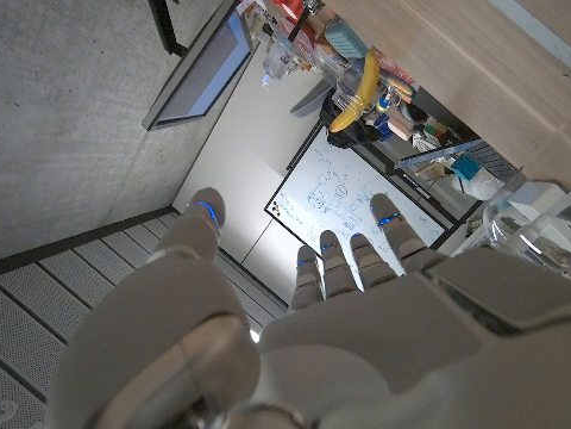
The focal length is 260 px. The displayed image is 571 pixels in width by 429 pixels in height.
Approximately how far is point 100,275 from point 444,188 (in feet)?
7.869

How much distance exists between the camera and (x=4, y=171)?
3.652 feet

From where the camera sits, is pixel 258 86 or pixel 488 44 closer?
pixel 488 44

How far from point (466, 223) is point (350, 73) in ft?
6.257

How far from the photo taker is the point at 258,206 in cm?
246.6

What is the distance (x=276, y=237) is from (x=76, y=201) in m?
1.489

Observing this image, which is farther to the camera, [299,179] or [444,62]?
[299,179]

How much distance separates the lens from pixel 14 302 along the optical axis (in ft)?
4.039

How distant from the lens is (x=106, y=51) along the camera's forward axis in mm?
1200

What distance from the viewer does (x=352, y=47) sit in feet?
1.728

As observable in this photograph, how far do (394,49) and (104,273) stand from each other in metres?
1.870

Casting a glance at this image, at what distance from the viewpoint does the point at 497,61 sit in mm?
292

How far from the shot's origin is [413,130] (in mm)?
992

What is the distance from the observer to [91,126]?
1348 mm

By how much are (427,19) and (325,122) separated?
4.873 ft

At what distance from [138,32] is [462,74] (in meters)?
1.434

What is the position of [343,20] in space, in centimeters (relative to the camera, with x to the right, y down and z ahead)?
(10.8, -32.8, 50.4)

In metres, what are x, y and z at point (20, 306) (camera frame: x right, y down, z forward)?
(-1.231, 0.397, 1.228)

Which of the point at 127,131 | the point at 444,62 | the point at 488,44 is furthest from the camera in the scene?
the point at 127,131

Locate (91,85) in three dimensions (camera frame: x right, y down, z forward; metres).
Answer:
(-0.871, -0.529, 1.223)

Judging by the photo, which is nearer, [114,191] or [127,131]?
[127,131]

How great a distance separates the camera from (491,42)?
0.276 metres

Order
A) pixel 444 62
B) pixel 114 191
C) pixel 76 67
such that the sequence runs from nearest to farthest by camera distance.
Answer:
pixel 444 62, pixel 76 67, pixel 114 191
